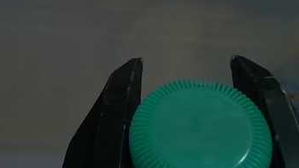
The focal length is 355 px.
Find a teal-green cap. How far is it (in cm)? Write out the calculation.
Position in the image: (198, 151)
Edge pixels: (130, 149), (268, 166)
Span in the image = √((268 − 130)² + (166 − 149)²) = 139 px
Actual span ≈ 2.7 cm
Depth = focal length × actual span ÷ span in the image = 355 × 2.7 ÷ 139 = 6.9 cm
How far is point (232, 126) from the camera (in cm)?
7.0
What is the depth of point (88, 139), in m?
0.08
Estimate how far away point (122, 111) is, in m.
0.08
